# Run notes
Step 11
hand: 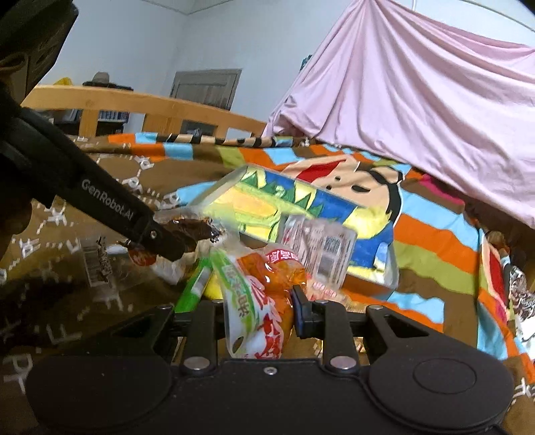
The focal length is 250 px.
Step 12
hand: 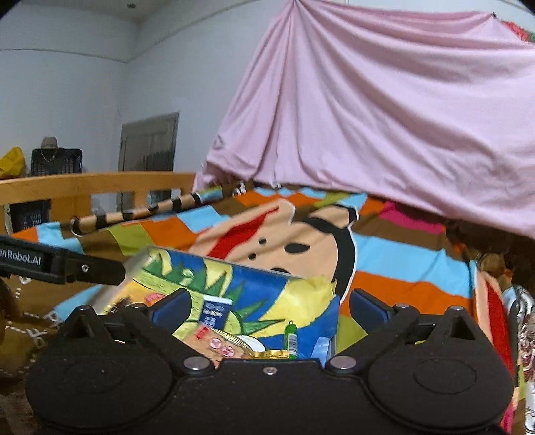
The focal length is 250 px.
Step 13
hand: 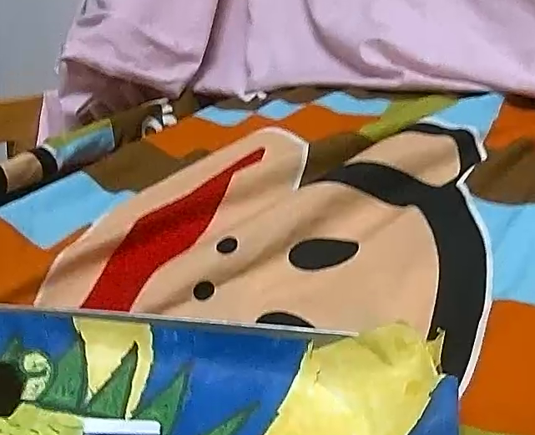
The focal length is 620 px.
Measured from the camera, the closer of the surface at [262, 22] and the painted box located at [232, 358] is the painted box located at [232, 358].
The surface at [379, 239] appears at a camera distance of 420 mm.
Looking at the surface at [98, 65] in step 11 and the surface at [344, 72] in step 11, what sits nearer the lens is the surface at [344, 72] in step 11.
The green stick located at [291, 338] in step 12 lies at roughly 311 mm from the camera.
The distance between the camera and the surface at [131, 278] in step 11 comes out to 205 mm.
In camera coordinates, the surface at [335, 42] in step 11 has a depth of 872 mm.
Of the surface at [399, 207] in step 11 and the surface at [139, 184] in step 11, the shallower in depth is the surface at [139, 184] in step 11.
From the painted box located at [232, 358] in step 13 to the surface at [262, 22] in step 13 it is 506 mm.
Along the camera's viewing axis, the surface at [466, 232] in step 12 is 447 mm out.
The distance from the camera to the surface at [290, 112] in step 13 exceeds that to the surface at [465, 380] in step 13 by 244 mm.
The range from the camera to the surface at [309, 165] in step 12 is 686 mm.
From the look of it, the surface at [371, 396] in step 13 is 340 mm from the camera.
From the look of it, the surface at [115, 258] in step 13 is 451 mm from the camera.
